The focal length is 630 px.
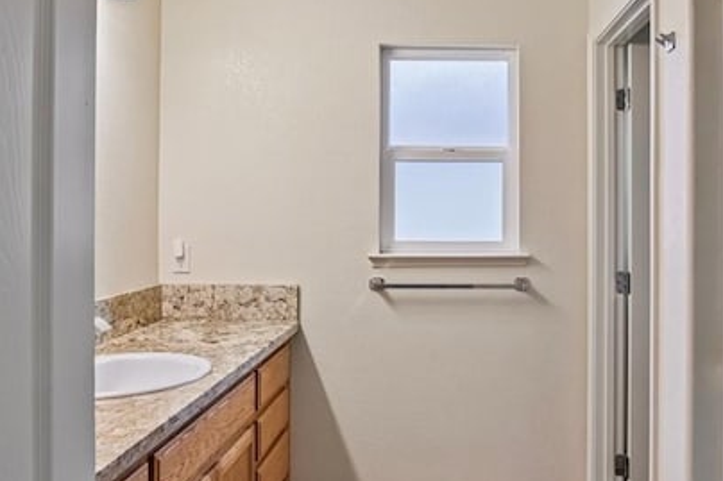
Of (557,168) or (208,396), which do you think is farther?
(557,168)

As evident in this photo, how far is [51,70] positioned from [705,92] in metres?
1.39

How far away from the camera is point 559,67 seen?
2.47 meters

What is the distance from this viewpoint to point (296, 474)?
269 centimetres

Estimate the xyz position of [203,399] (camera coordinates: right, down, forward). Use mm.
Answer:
(-381, 387, 1632)

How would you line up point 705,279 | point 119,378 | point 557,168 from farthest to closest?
point 557,168 → point 119,378 → point 705,279

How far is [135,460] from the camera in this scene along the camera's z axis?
1.31 metres

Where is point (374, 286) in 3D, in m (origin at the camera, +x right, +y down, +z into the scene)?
(0.06, 0.19, 2.60)

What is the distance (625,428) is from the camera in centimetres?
245

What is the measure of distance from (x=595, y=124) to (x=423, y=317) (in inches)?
41.5

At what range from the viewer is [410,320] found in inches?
103

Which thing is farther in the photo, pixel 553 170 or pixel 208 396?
pixel 553 170

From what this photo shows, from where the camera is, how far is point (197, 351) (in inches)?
84.3

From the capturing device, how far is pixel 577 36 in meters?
2.46

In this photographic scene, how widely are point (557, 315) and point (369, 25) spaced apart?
56.3 inches

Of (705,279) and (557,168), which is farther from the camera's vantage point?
(557,168)

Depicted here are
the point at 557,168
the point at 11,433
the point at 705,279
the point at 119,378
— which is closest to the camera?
the point at 11,433

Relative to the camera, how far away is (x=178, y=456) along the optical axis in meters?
1.56

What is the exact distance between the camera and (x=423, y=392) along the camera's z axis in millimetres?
2616

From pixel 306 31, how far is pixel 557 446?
2.00 metres

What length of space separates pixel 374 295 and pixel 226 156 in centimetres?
84

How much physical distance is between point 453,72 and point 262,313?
4.23ft

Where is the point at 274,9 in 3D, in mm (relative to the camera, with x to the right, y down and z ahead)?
(-353, -957, 2599)
